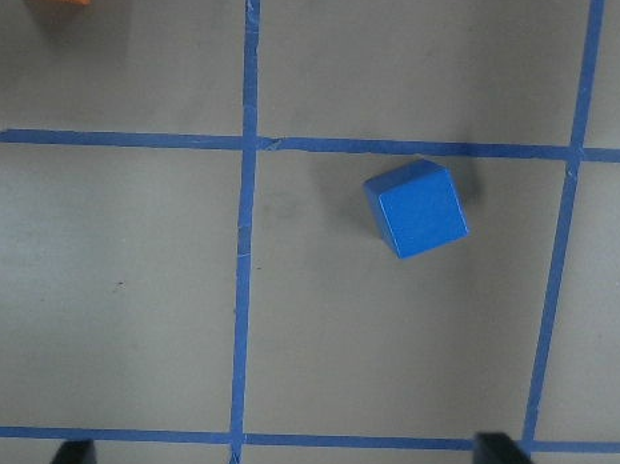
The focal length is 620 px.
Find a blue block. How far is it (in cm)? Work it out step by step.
Pixel: (414, 200)
Opposite edges: (401, 166), (432, 249)
Apparent size = √((432 − 401)² + (249 − 166)²) = 89 px
Physical size ≈ 6.3 cm
Distance = focal length × physical size ÷ apparent size = 620 × 6.3 ÷ 89 = 43.9 cm
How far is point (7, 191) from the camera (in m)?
0.455
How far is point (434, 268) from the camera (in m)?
0.469
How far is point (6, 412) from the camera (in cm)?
49.6
